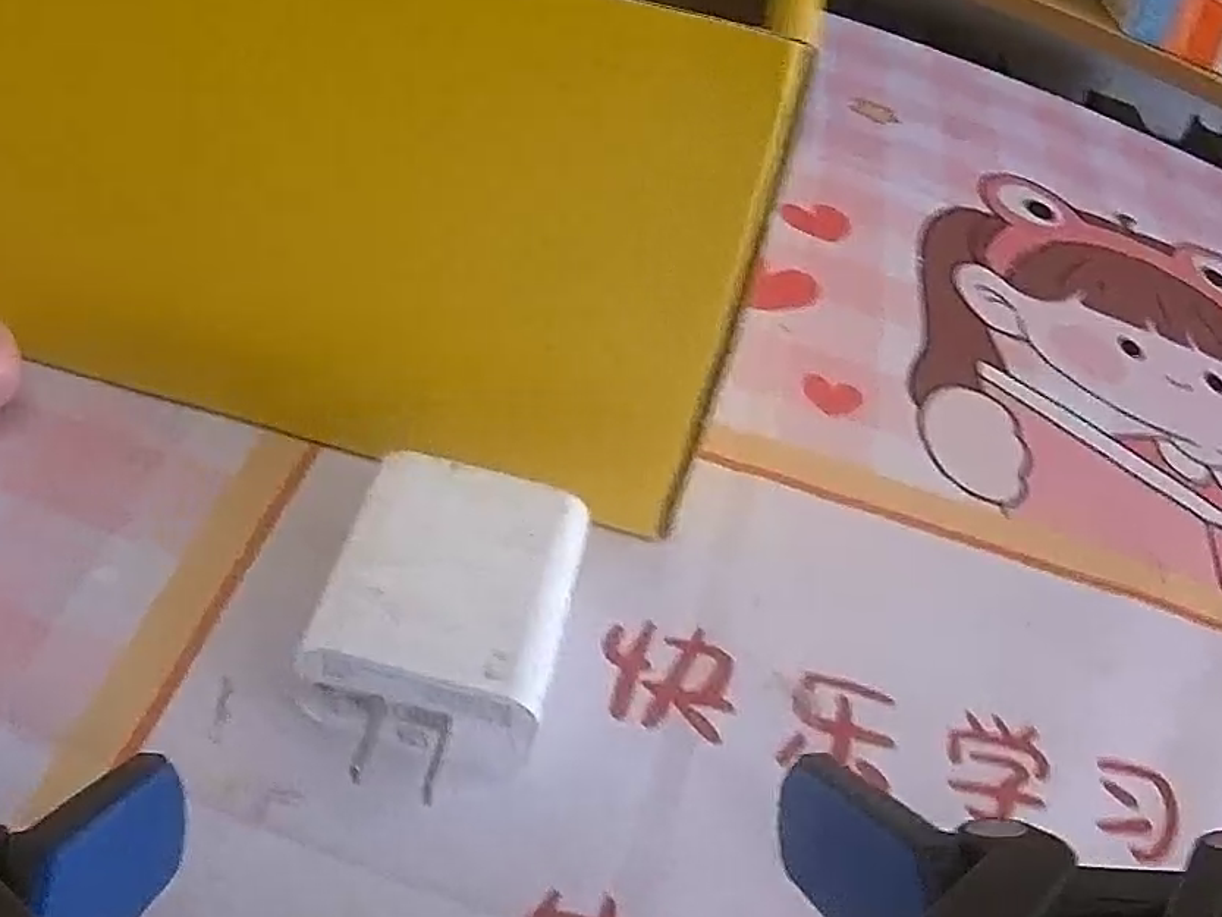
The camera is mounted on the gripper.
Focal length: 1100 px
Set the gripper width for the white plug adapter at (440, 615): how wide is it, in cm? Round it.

Roughly 4 cm

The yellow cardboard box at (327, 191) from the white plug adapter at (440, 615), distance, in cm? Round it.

Roughly 8 cm

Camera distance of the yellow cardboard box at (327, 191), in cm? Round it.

Roughly 19 cm

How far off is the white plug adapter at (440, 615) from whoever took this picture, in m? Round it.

Roughly 0.19 m

